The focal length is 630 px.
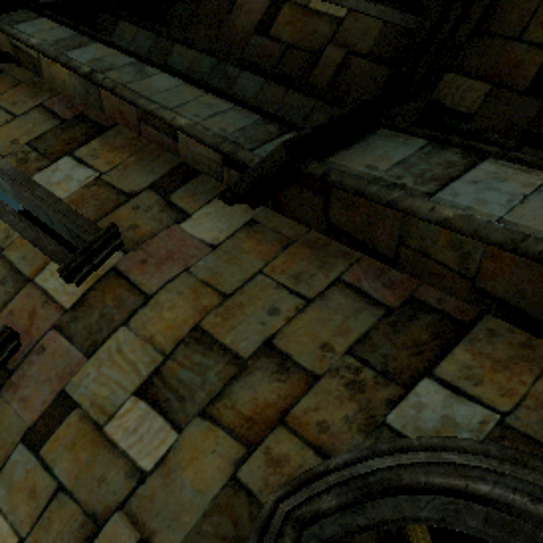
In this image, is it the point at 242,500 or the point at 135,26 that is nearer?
the point at 242,500

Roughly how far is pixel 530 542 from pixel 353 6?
200 inches

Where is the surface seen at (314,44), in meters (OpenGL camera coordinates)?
(0.39, 2.19, -6.50)

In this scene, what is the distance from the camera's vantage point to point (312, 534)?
3.15 meters

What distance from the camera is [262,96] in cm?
611

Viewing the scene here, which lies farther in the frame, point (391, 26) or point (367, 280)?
point (391, 26)

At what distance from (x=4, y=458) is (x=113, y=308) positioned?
1.19 m

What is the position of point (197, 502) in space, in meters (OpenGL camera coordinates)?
(-0.40, -1.24, -3.25)

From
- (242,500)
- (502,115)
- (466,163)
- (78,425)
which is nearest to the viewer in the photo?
(242,500)

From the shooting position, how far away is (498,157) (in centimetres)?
404

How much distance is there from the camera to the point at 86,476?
3.55 meters

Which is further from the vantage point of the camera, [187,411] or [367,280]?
[367,280]

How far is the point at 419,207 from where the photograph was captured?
11.8 ft

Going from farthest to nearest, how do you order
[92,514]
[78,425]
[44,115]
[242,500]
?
[44,115] → [78,425] → [92,514] → [242,500]

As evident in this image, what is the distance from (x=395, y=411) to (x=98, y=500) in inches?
68.1

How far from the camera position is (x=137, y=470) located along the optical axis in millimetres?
3457

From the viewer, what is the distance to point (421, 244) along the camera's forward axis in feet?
12.5

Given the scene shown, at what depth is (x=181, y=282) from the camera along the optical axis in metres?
4.21

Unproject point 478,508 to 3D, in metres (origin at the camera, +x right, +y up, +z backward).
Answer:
(1.01, -1.18, -3.10)

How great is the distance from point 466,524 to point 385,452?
53 centimetres

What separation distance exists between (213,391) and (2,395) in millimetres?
1516

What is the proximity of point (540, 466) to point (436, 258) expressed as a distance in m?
1.33

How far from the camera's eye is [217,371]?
3.69 metres
